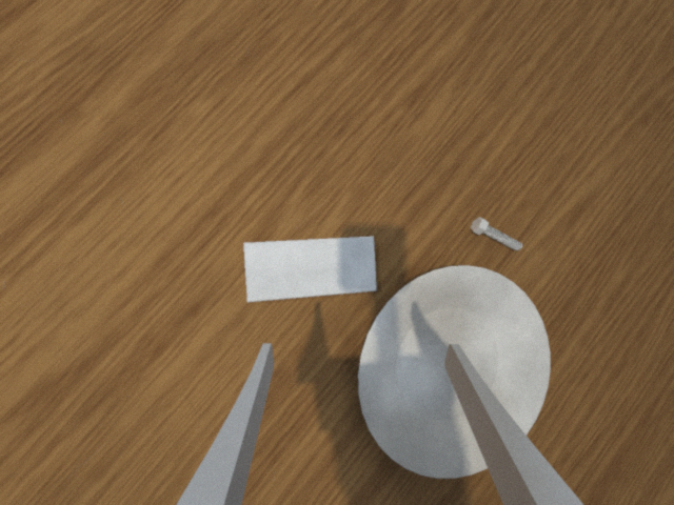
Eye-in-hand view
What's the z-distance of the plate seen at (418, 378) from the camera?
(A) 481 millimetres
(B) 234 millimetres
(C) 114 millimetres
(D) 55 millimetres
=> B
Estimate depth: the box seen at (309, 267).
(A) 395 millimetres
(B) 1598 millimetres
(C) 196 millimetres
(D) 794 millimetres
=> C
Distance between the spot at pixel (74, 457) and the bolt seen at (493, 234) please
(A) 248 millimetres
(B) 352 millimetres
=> B
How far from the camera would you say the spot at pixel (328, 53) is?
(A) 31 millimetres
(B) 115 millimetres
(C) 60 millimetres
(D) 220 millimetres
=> D
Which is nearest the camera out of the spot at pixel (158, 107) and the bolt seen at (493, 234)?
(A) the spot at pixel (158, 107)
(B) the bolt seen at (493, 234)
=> A
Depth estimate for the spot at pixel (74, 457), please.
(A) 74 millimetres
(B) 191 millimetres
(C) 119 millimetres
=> B
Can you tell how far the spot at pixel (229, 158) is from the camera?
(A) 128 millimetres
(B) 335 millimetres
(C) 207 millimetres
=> C
